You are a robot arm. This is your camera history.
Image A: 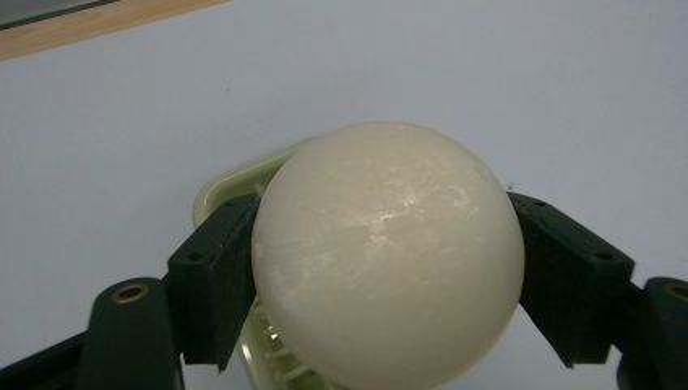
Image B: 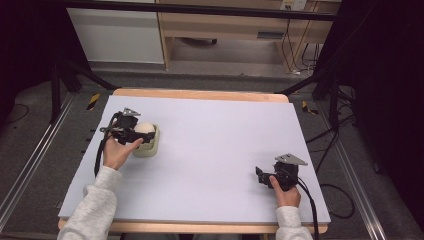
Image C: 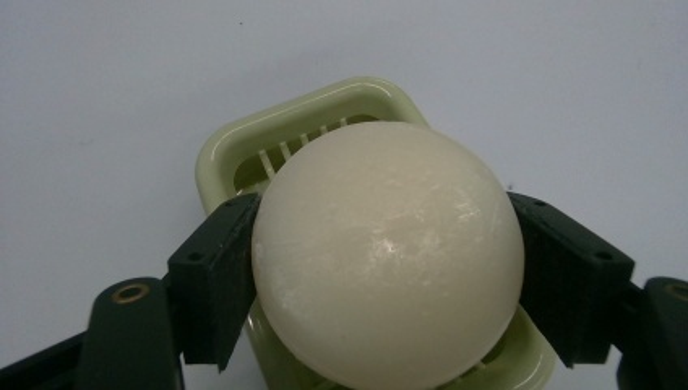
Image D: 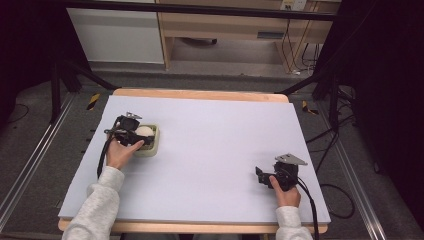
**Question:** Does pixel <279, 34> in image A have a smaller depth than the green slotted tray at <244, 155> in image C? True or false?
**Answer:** False.

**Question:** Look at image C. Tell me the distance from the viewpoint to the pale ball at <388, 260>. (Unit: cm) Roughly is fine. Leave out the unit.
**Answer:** 7

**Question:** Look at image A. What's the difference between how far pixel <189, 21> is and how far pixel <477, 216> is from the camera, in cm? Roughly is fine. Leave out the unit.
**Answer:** 19

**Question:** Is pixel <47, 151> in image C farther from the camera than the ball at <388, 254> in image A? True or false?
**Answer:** True.

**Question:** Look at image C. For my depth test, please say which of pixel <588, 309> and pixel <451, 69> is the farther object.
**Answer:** pixel <451, 69>

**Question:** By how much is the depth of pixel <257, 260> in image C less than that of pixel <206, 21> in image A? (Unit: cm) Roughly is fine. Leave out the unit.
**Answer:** 19

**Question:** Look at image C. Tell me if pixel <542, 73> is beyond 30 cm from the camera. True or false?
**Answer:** False.

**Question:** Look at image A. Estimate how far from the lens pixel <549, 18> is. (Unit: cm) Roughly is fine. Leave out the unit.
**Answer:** 28

